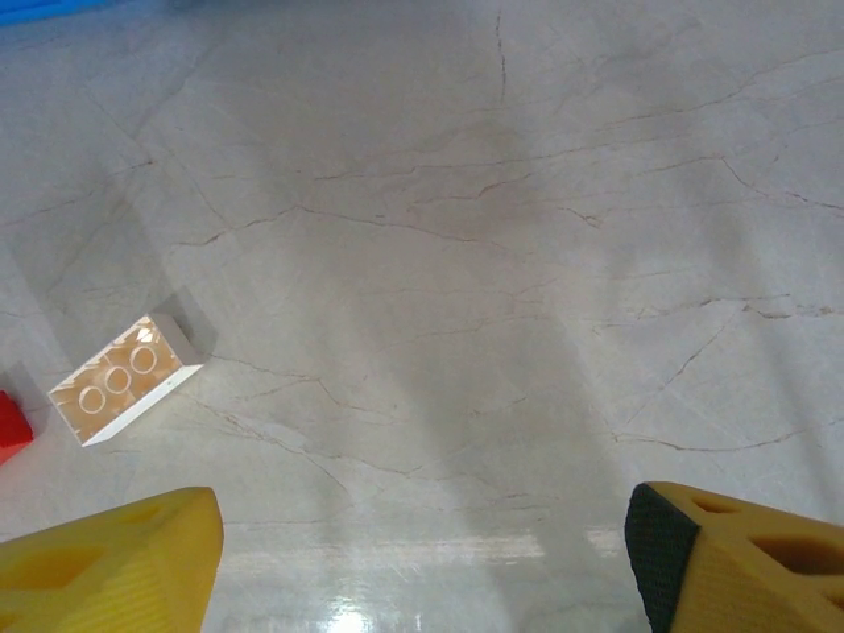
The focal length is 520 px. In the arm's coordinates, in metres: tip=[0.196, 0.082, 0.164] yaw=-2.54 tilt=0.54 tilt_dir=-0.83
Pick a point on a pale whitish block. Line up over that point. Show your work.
Pale whitish block: pixel (150, 359)
Spot straight below the gripper: (450, 416)
Gap right in the image ≈ -0.138 m
Gap up in the image ≈ 0.028 m
Image right, in the arm's axes = (cos(yaw), sin(yaw)) = (cos(-2.54), sin(-2.54)) = (-0.824, -0.566)
Image up, in the arm's axes = (-sin(yaw), cos(yaw)) = (0.566, -0.824)
Move = gap right × image right + gap up × image up = -0.138 × (-0.824, -0.566) + 0.028 × (0.566, -0.824) = (0.130, 0.055) m
New position = tip + move = (0.196, 0.082) + (0.130, 0.055) = (0.326, 0.137) m
Length of the move = √(0.130² + 0.055²) = 0.141 m
Lined up already (within 0.02 m)? 0.141 ≥ 0.02, so no
